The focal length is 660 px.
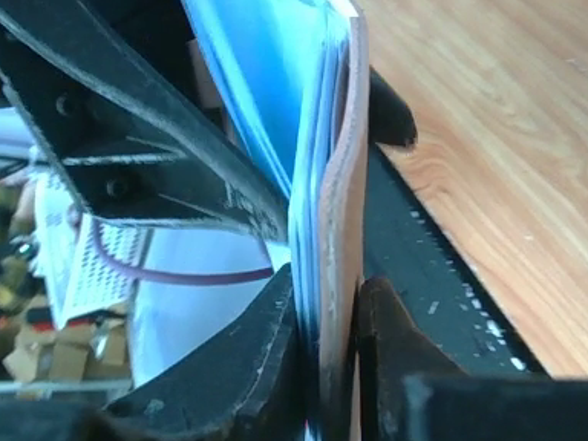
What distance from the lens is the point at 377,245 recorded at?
430 millimetres

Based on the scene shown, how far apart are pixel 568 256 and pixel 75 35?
22.3cm

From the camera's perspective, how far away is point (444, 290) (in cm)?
36.6

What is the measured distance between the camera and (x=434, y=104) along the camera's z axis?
15.38 inches

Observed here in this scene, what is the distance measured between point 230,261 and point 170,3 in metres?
0.48

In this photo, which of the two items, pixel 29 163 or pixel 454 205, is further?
pixel 29 163

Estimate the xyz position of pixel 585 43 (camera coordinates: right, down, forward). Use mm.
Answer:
(135, -82, 289)

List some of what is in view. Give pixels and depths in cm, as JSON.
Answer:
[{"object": "card holder", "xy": [329, 129], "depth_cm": 11.3}]

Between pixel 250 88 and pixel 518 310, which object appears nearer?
pixel 250 88

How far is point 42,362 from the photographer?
4.14 m

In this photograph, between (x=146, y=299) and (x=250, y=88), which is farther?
(x=146, y=299)

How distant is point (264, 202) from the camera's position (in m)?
0.17

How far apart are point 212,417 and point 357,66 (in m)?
0.07

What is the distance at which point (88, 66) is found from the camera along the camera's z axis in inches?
6.62

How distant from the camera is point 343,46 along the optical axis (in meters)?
0.12

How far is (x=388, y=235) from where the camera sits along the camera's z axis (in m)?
0.42

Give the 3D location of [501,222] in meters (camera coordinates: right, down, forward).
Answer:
(0.107, 0.001, 0.329)

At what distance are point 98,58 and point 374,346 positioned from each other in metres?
0.11
